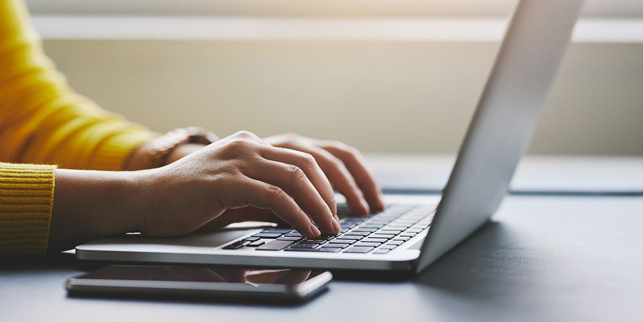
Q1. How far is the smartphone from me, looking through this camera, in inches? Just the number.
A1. 19.0

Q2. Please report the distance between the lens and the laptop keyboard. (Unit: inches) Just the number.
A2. 23.2

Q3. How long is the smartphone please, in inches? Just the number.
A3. 5.2

